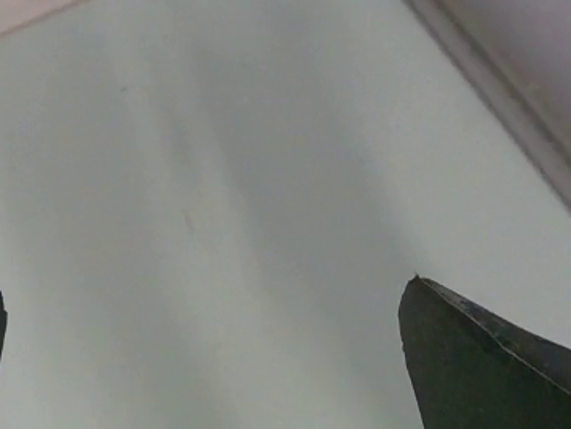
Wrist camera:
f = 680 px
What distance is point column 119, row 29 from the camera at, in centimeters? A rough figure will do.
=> 66 centimeters
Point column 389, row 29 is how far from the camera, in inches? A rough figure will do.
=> 23 inches
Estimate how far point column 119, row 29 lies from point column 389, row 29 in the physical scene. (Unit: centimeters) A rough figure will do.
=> 26 centimeters
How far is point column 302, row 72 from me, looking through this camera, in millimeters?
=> 584 millimeters
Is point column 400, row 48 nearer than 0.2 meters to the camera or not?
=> no
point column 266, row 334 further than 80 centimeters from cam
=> no
